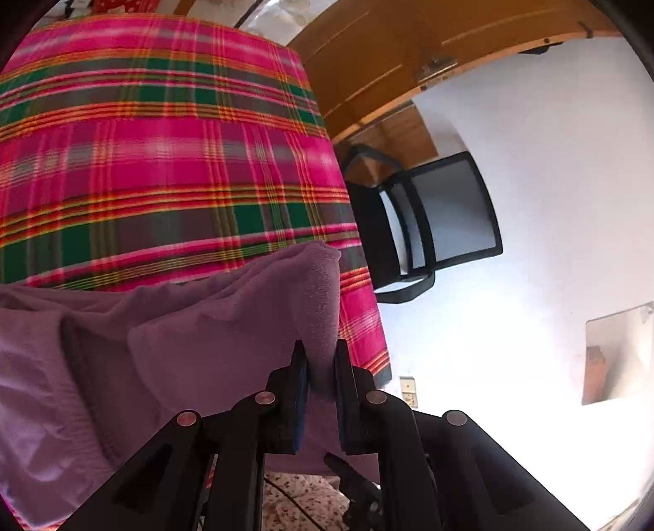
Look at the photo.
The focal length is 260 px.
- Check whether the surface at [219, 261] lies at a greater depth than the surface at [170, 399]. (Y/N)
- Y
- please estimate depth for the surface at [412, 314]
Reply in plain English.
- It's about 116.6 cm away.
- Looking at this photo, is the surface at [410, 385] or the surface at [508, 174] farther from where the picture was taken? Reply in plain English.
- That's the surface at [410, 385].
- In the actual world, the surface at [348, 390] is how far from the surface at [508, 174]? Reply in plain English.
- Roughly 104.0 cm.
